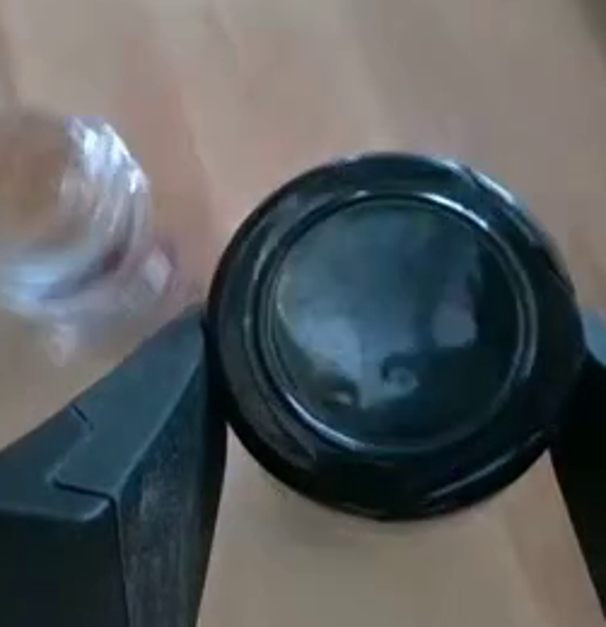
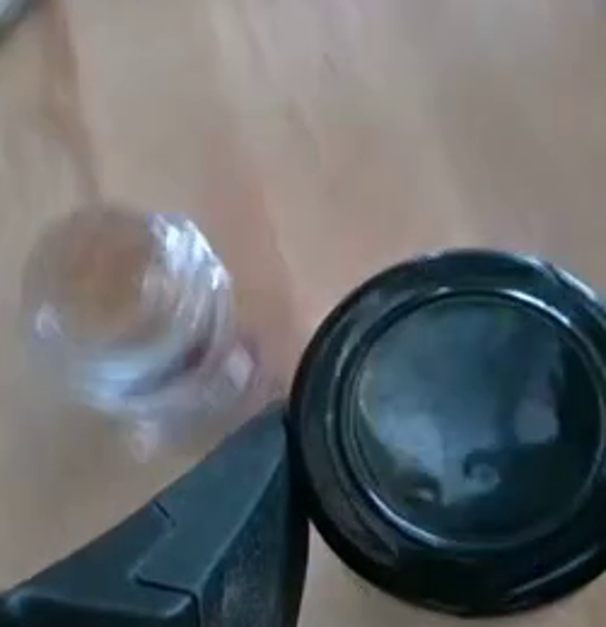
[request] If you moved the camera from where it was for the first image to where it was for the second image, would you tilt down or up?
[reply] up
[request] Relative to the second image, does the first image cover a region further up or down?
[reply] down
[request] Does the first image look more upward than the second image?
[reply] no
